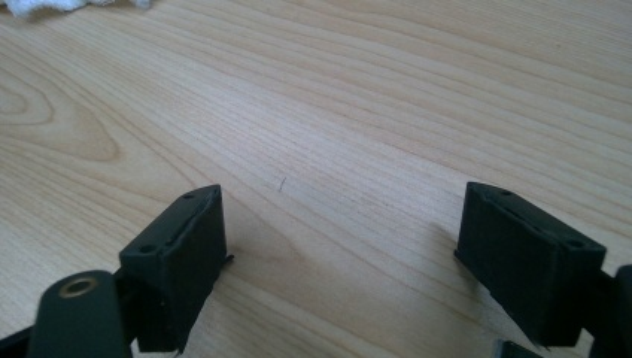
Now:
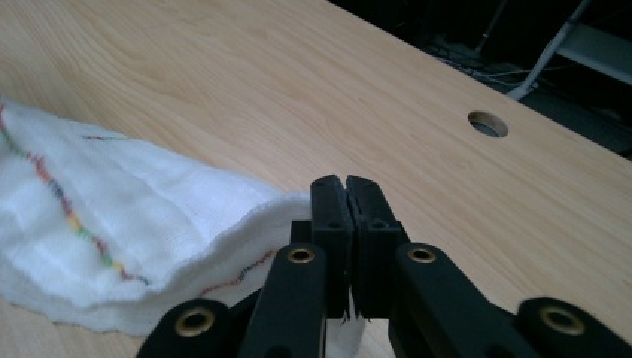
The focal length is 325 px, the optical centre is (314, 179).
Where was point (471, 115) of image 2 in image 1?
out of view
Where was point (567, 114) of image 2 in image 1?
out of view
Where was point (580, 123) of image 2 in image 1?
out of view
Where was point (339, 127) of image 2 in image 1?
out of view
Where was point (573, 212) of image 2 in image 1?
out of view
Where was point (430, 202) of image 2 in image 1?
out of view
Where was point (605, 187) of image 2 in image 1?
out of view
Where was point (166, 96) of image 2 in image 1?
out of view
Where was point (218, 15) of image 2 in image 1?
out of view
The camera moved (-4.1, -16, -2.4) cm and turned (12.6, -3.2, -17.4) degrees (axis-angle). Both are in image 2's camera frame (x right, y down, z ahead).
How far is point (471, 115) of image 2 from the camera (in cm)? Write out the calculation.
In image 1: out of view, so can't triangulate
Estimated depth: about 40.1 cm
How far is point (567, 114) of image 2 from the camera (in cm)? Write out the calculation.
In image 1: out of view, so can't triangulate
Estimated depth: about 167.3 cm
